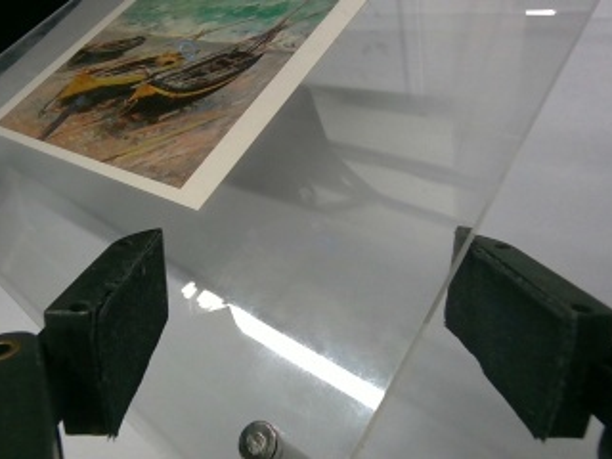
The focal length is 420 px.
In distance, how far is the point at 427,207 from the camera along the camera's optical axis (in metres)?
0.171

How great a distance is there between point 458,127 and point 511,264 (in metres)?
0.119

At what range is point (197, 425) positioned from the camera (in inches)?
5.86

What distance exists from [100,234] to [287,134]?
0.121 m

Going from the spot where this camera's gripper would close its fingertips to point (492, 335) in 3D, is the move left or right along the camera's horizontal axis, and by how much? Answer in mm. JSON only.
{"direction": "right", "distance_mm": 39}

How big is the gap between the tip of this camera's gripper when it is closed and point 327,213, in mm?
75

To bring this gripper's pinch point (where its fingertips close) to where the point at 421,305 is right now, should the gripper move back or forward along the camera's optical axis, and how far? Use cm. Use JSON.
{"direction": "forward", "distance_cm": 3.5}

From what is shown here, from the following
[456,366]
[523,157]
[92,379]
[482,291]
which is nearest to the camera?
[92,379]

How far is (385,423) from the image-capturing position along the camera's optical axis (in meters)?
0.132

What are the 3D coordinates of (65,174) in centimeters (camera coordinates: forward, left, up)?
(27.6, 16.8, 3.8)

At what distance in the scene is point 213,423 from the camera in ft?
0.485

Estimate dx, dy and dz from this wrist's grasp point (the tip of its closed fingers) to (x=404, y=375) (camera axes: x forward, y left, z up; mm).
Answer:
(25, -32, -39)

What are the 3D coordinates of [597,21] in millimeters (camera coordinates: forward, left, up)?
(194, -128, 92)

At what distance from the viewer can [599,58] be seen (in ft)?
0.599

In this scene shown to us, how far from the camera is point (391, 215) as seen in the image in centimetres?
17.4

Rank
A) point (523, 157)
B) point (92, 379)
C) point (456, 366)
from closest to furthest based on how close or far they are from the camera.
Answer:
point (92, 379), point (456, 366), point (523, 157)

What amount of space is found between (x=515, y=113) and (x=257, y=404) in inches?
6.18

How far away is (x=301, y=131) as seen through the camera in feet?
0.727

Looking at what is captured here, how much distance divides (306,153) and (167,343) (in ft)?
0.367

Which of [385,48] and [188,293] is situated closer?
[188,293]

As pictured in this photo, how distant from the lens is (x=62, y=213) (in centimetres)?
25.3

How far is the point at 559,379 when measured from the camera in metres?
0.072

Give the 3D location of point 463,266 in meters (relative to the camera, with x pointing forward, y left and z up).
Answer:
(0.098, -0.036, -0.009)

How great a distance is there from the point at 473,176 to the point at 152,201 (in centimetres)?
16.5

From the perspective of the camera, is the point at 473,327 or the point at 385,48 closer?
the point at 473,327

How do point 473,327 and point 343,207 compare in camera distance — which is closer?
point 473,327

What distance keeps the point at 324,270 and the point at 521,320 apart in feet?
0.313
